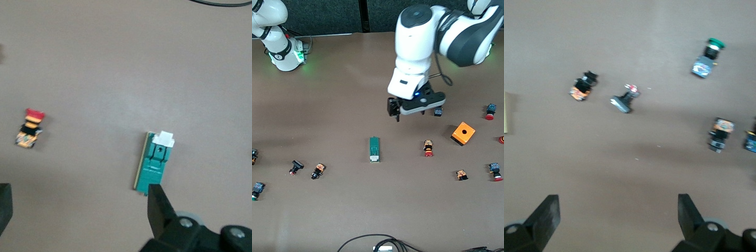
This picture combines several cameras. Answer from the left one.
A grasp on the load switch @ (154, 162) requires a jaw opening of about 49 mm.
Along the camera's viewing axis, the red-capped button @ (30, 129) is 480 mm out.
